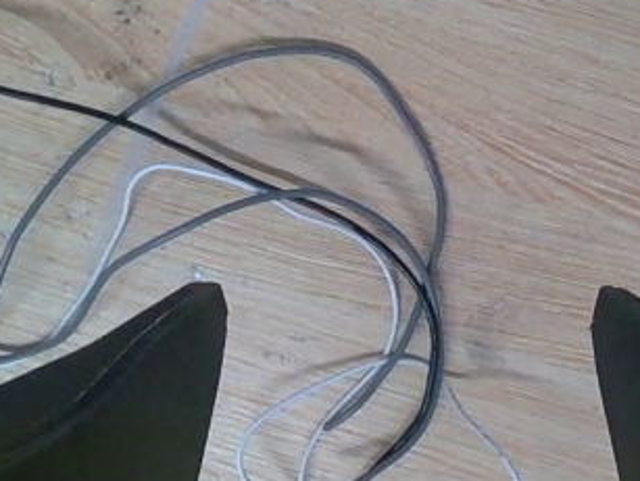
Camera distance of pixel (509, 67)? Use a full sentence.
In camera coordinates, pixel (509, 67) has a depth of 26 cm.
what depth is pixel (222, 396) at
Use a full sentence.
The camera is separated from pixel (222, 396) by 30 cm.
What is the depth value of pixel (565, 363)? Use a full sentence.
Measured from the camera, pixel (565, 363) is 28 cm away.
Estimate the camera's range to pixel (55, 321). Use a full sentence.
Seen from the camera, pixel (55, 321) lies at a depth of 31 cm.
Compute the norm of the vector from pixel (55, 321) to pixel (424, 165). Use a full sentence.
As the crow flies, pixel (55, 321) to pixel (424, 165) is 14 cm.
What's the distance to pixel (565, 225) from the camera position? Use a full sentence.
The z-distance from the camera to pixel (565, 225) is 27 cm.
the depth at pixel (422, 175)? Use a full sentence.
From the lens, pixel (422, 175) is about 27 cm away.
